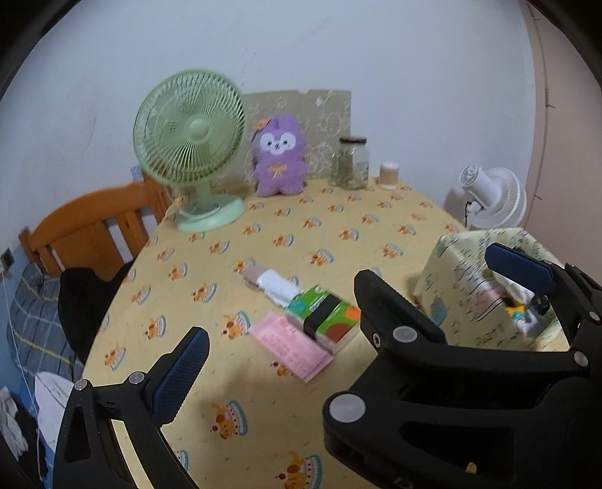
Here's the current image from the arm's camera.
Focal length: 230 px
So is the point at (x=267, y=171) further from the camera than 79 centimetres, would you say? no
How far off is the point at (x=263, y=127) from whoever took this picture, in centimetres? 52.2 centimetres
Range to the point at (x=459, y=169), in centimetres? 71.7 centimetres
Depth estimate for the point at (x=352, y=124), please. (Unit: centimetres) 58.9 centimetres
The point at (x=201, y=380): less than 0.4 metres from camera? yes
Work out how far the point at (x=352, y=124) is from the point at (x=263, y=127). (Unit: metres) 0.265 metres
